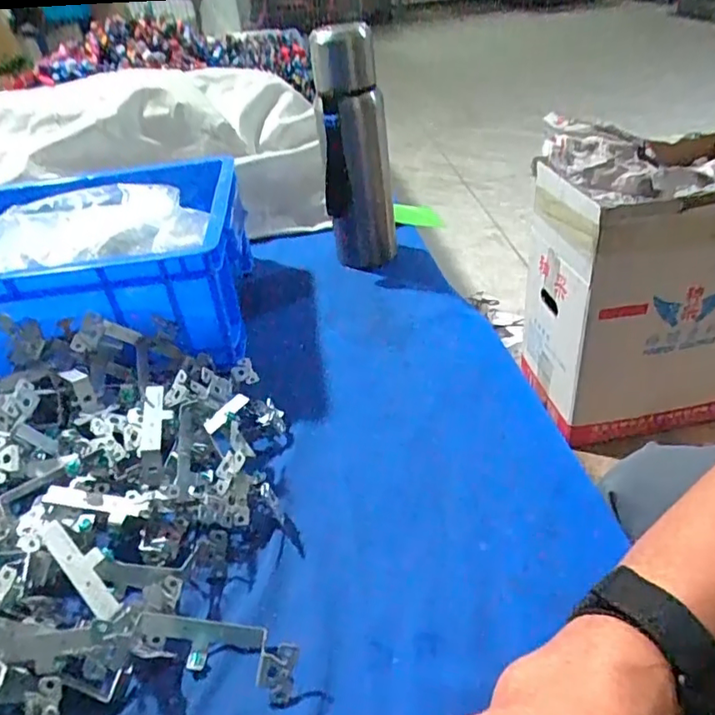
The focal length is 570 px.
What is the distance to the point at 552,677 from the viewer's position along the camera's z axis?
231mm

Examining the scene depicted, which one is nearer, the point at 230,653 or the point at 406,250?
the point at 230,653

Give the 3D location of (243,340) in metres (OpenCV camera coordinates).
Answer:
(-0.108, -0.016, 0.537)

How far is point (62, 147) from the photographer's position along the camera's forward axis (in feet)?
2.345

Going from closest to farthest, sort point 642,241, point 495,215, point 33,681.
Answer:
point 33,681
point 642,241
point 495,215

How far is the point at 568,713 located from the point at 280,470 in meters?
0.256

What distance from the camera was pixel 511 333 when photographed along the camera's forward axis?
183.6 centimetres

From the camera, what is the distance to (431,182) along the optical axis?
2786 millimetres

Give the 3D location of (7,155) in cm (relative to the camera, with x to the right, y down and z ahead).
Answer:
(-45.7, -26.4, 74.0)

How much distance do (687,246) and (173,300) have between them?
87.7 cm

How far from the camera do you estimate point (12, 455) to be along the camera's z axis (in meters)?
0.392

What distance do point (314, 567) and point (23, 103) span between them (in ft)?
2.520

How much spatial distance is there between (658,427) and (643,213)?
1.770ft

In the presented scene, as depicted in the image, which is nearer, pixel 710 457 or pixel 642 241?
pixel 710 457

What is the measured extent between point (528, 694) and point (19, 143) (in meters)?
0.856

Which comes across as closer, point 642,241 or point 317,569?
point 317,569

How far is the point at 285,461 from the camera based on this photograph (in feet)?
1.405

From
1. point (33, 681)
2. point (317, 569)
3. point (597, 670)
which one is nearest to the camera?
point (597, 670)

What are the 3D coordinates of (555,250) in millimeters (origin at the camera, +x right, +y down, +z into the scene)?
(392, -212, 1120)

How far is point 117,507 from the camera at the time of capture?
370 mm

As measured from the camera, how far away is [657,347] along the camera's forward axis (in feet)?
3.615

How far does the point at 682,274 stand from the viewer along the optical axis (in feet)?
3.289

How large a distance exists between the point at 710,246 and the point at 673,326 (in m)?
0.167
